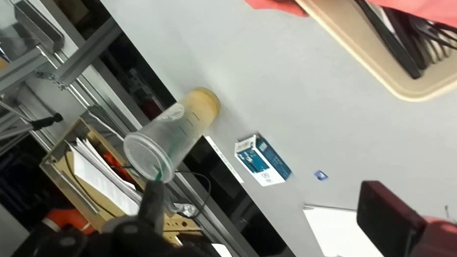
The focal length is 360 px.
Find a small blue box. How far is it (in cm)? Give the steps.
Location: (263, 159)
Edges: (243, 139), (281, 183)
Size in the image = √((281 − 243)² + (183 − 139)²) = 58 px
Actual size ≈ 11.0 cm
Depth = focal length × actual size / size in the image = 360 × 11.0 / 58 = 68.3 cm
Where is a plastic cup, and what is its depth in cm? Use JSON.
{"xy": [178, 130], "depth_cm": 58.8}
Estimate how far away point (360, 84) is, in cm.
46.8
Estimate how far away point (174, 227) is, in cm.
121.2
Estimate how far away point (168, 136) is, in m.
0.57
